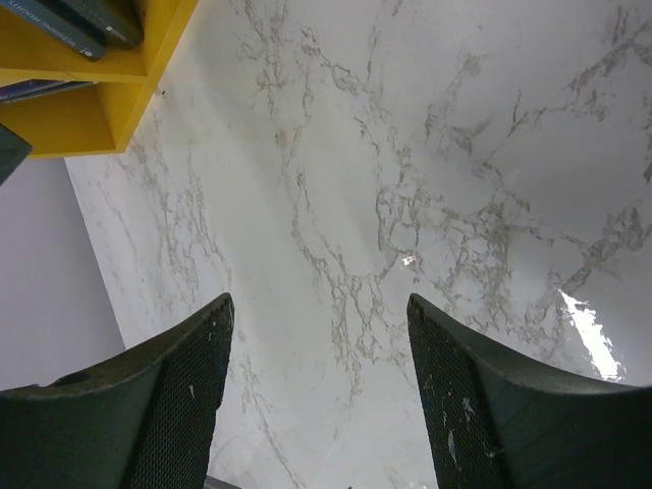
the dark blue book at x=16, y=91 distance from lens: 35.7 cm.
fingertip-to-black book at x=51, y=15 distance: 31.0 cm.
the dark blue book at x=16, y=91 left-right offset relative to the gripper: Left by 27.4 cm.
